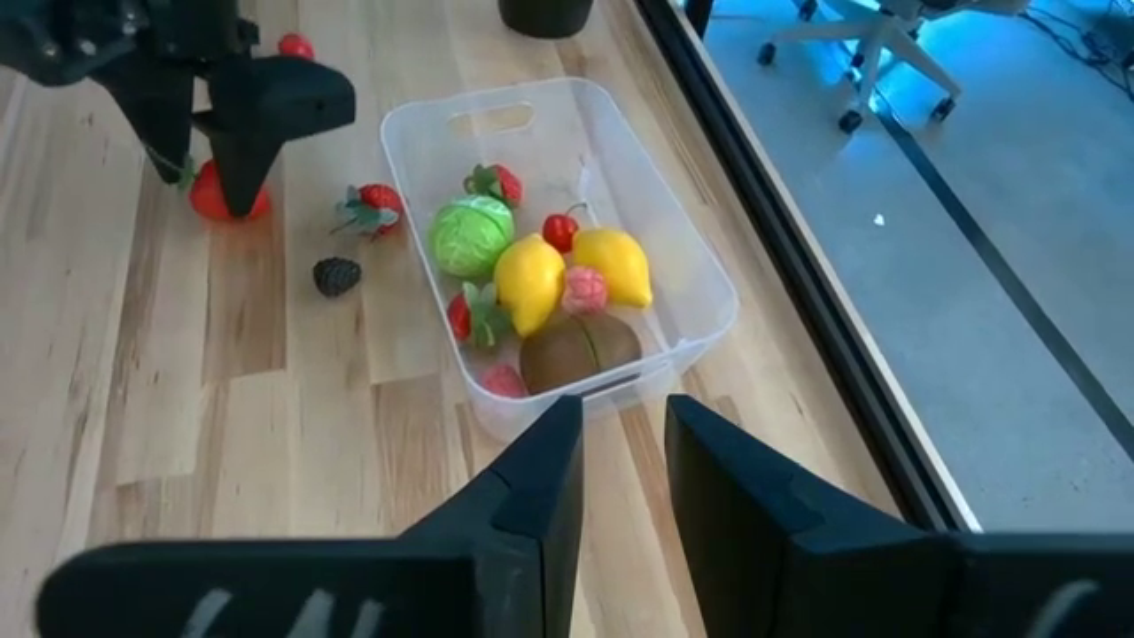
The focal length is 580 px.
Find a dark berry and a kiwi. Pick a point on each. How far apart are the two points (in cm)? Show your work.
Dark berry: pixel (337, 272), depth ~ 33.6 cm
Kiwi: pixel (580, 346), depth ~ 30.3 cm
Offset in the image plane ~ 14.8 cm
Depth offset = 33.6 - 30.3 = 3.3 cm
Total distance = sqrt(offset in the image plane**2 + depth offset**2) = sqrt(14.8**2 + 3.3**2) = 15.2 cm
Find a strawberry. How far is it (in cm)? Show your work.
Position in the image: (493, 183)
Opposite edges: (470, 174), (521, 191)
Apparent size = sqrt((521 - 470)**2 + (191 - 174)**2) = 54 px
True size ~ 3.4 cm
Depth = focal length * true size / apparent size = 580 * 3.4 / 54 = 36.5 cm
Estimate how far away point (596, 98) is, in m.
0.38
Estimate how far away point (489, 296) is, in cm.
32.7
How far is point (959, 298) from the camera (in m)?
1.53
